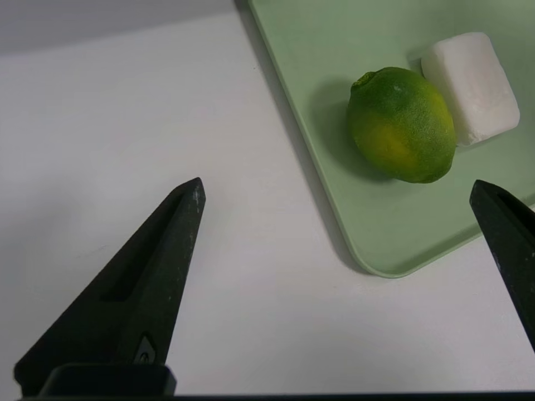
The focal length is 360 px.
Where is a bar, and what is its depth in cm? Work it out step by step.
Pixel: (470, 87)
Edge pixels: (448, 38), (492, 136)
Size in the image = √((492 − 448)² + (136 − 38)²) = 107 px
Physical size ≈ 8.5 cm
Depth = focal length × physical size / size in the image = 360 × 8.5 / 107 = 28.6 cm
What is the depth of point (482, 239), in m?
0.30
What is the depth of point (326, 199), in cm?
26.2
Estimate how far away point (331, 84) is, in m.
0.28
